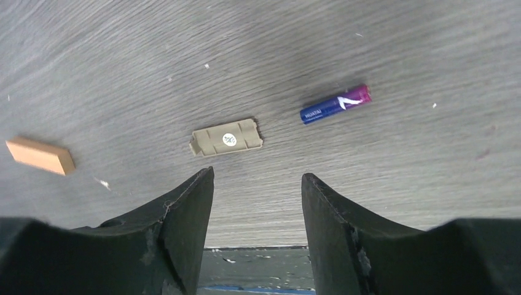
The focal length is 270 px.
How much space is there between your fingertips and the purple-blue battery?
0.074 meters
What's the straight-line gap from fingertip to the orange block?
0.258 meters
